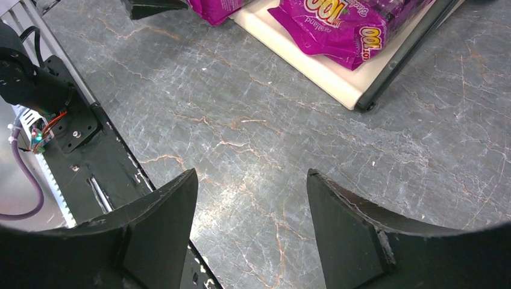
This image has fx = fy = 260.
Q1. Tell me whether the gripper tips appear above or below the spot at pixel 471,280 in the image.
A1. Above

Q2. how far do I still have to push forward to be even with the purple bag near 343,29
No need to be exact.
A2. 20 centimeters

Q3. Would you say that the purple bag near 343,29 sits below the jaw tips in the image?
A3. No

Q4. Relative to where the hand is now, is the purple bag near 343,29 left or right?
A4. Right

